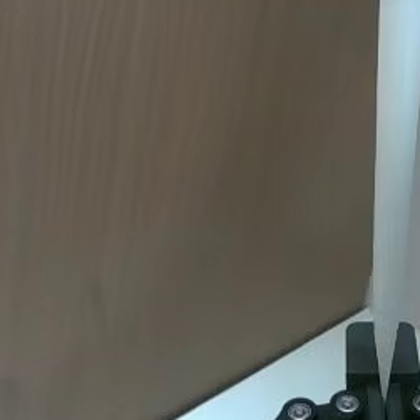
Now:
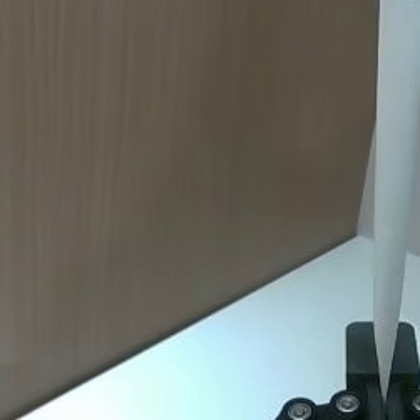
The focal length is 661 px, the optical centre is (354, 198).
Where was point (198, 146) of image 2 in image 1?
[215, 221]
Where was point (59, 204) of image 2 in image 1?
[65, 287]
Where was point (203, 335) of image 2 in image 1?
[205, 419]
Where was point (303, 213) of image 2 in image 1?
[315, 285]
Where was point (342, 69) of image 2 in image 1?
[365, 139]
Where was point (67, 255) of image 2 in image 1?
[70, 339]
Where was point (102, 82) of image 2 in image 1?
[123, 158]
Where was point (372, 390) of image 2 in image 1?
on the gripper
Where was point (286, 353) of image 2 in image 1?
out of view
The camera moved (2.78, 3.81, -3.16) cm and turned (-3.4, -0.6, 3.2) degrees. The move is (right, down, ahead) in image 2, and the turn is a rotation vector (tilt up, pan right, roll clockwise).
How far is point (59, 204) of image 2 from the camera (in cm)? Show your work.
Same point in image 1: (65, 287)
Lens distortion: small
Corrected for the turn = (65, 287) rotated by (3.4, 0.6, -3.2) degrees = (79, 263)
Parallax in y = 263 − 204 = 59 px
Pixels from centre = 263 − 198 = 65 px
Depth = (focal length × move down − pixels from centre × move ahead) ÷ parallax = (661 × 3.81 − 65 × (-3.16)) ÷ 59 = (2518.41 − (-205.4)) ÷ 59 = 2723.81 ÷ 59 = 46.2 cm
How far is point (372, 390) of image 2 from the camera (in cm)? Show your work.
Same point in image 1: it moves with the camera, so can't triangulate
Estimated depth ≈ 15.9 cm
